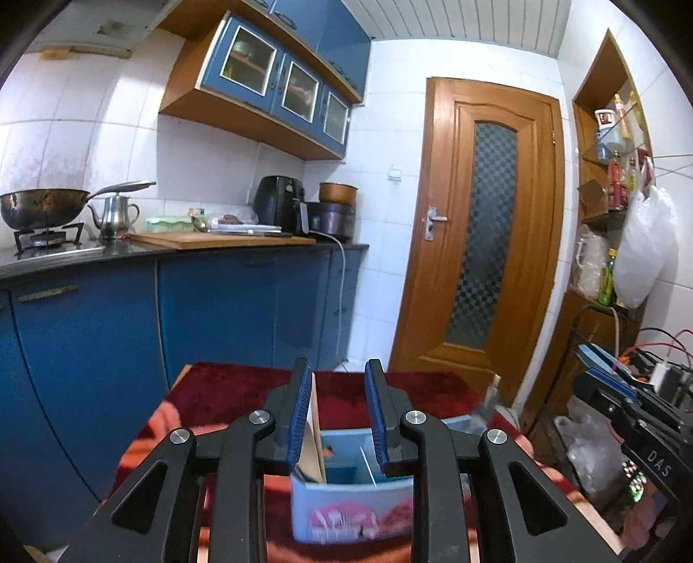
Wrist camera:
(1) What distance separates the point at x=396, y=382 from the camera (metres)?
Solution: It's 0.49 metres away.
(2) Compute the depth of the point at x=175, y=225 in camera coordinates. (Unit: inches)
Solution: The depth is 34 inches.
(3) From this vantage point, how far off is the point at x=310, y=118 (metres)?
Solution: Its depth is about 1.13 metres.
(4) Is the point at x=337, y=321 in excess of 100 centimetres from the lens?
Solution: yes
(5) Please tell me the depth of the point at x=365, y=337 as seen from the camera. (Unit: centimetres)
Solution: Its depth is about 170 centimetres.
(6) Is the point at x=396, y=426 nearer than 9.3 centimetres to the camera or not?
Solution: yes
